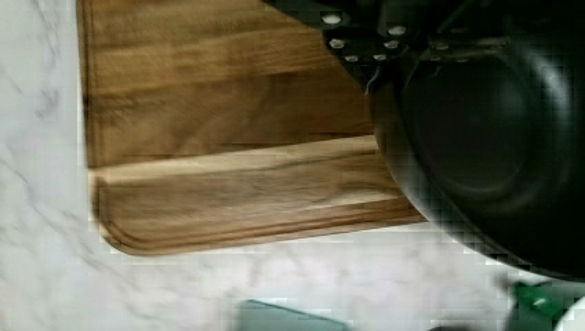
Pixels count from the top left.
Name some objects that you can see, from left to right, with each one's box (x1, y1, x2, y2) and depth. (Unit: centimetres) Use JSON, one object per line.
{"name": "wooden cutting board", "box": [79, 0, 419, 255], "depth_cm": 41.4}
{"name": "green object", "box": [513, 281, 566, 321], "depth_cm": 35.2}

